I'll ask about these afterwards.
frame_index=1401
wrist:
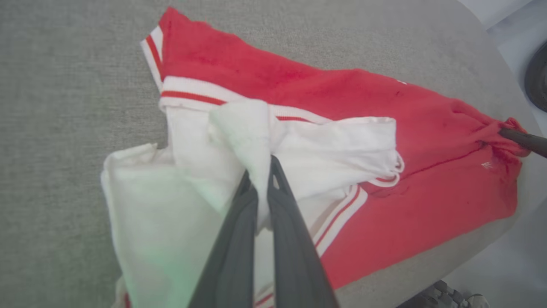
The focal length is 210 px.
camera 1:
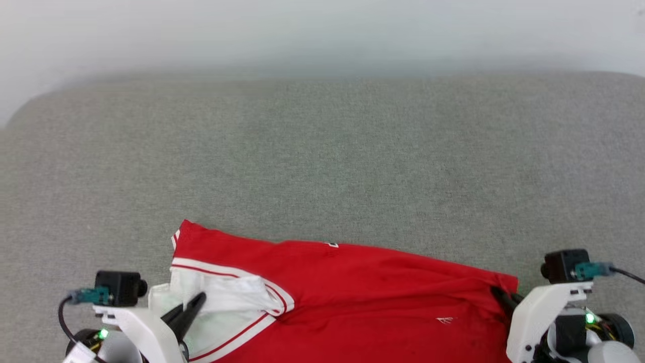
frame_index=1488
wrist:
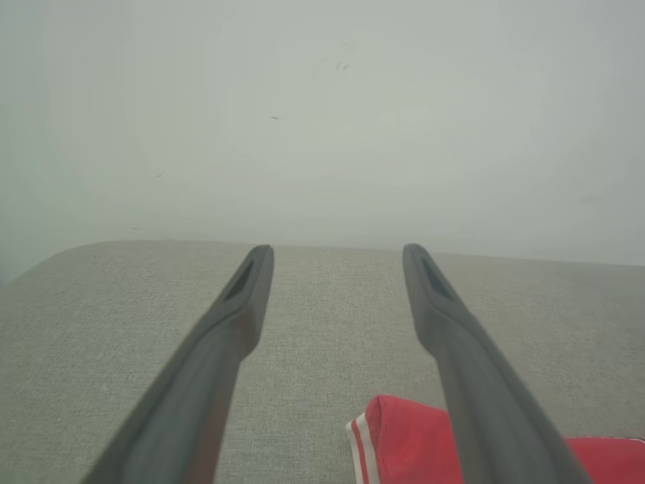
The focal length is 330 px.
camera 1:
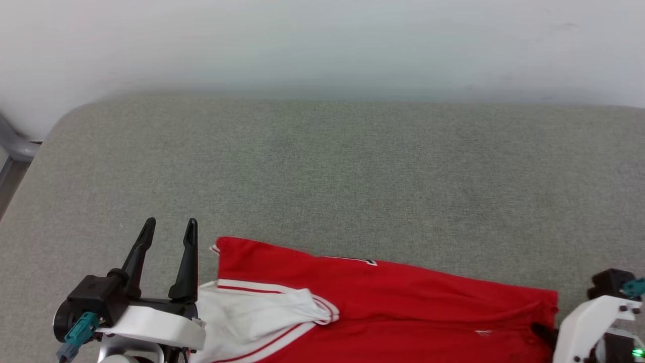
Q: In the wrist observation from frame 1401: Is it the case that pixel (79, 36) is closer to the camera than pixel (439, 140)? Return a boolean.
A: True
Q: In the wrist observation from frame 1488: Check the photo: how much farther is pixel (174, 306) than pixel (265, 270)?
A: 25.9 centimetres.
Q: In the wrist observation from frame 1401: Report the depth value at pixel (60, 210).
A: 10.3 centimetres.
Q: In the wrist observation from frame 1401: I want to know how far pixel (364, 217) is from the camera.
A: 16.5 centimetres.
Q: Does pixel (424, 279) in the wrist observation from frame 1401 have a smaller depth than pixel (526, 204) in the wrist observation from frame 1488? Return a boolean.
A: True
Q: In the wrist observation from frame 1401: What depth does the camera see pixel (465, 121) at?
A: 24.0 centimetres.
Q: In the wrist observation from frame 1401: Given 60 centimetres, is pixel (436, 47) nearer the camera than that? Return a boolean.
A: True
